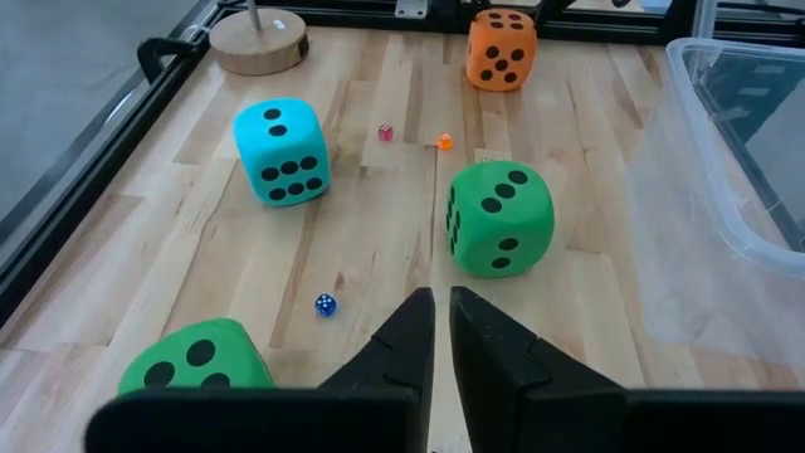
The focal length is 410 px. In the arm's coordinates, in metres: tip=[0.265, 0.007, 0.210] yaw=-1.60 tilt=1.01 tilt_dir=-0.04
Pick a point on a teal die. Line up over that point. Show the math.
Teal die: pixel (278, 130)
Spot straight below the gripper: below the picture
Error right in the picture ≈ -0.132 m
Error up in the picture ≈ 0.260 m
Picture right, in the arm's axes = (cos(yaw), sin(yaw)) = (cos(-1.60), sin(-1.60)) = (-0.029, -1.000)
Picture up, in the arm's axes = (-sin(yaw), cos(yaw)) = (1.000, -0.029)
Move = error right × picture right + error up × picture up = -0.132 × (-0.029, -1.000) + 0.260 × (1.000, -0.029) = (0.264, 0.124) m
New position = tip + move = (0.265, 0.007) + (0.264, 0.124) = (0.529, 0.131) m
Distance to move = √(0.264² + 0.124²) = 0.292 m
Lined up already (within 0.02 m)? 0.292 ≥ 0.02, so no
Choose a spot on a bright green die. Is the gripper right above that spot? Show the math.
Bright green die: pixel (498, 196)
Spot straight below the gripper: below the picture
Error right in the picture ≈ 0.067 m
Error up in the picture ≈ 0.177 m
Picture right, in the arm's axes = (cos(yaw), sin(yaw)) = (cos(-1.60), sin(-1.60)) = (-0.029, -1.000)
Picture up, in the arm's axes = (-sin(yaw), cos(yaw)) = (1.000, -0.029)
Move = error right × picture right + error up × picture up = 0.067 × (-0.029, -1.000) + 0.177 × (1.000, -0.029) = (0.175, -0.072) m
New position = tip + move = (0.265, 0.007) + (0.175, -0.072) = (0.440, -0.065) m
Distance to move = √(0.175² + (-0.072)²) = 0.189 m
Lined up (within 0.02 m)? 0.189 ≥ 0.02, so no
